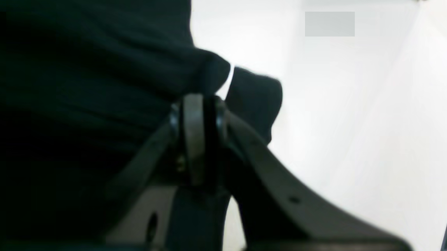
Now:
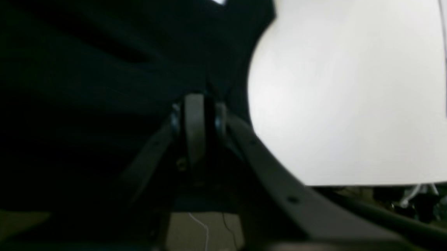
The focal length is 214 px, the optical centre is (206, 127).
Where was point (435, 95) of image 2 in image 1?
[440, 234]
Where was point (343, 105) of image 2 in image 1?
hidden
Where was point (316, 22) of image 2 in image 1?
[316, 148]
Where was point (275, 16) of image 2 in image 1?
[270, 140]
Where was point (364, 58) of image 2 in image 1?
[365, 190]
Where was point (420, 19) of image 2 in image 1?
[432, 150]
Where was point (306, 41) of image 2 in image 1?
[302, 169]
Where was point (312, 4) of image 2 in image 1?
[315, 129]
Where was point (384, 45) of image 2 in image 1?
[389, 177]
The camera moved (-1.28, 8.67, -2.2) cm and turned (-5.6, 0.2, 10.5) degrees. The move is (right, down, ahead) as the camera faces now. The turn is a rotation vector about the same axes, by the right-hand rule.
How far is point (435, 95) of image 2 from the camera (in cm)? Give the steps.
Match in image 1: (440, 234)
Lens distortion: too large to triangulate
Depth ≈ 26.0 cm
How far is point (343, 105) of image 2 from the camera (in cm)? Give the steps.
Match in image 1: hidden, so can't triangulate
Depth ≈ 22.2 cm
